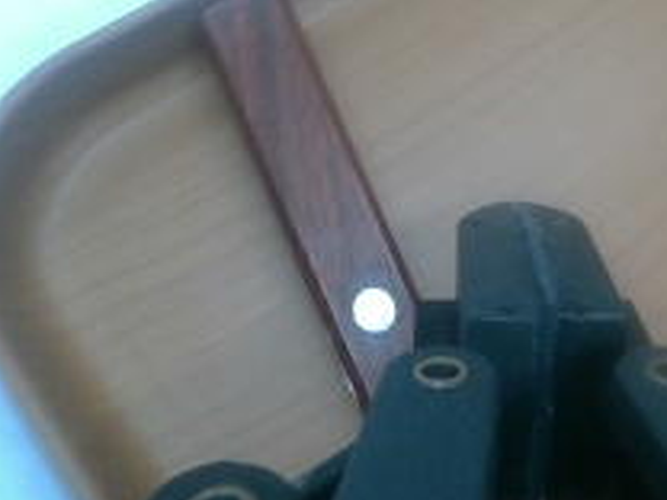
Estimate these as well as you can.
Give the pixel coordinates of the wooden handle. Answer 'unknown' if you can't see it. (312, 190)
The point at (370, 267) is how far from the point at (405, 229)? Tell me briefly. My estimate is 24 millimeters.
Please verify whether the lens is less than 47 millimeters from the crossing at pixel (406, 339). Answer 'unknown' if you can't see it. unknown
